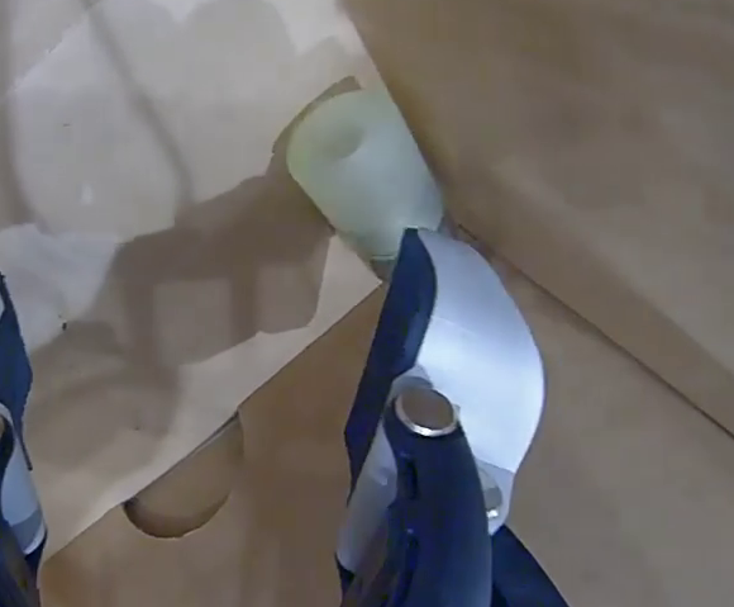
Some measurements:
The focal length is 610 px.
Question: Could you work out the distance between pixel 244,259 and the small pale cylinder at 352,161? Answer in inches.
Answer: 1.7

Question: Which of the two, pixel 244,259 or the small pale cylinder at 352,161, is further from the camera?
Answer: pixel 244,259

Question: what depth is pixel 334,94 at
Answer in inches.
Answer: 5.3

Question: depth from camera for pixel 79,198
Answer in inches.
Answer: 4.6

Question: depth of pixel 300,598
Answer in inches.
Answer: 5.7

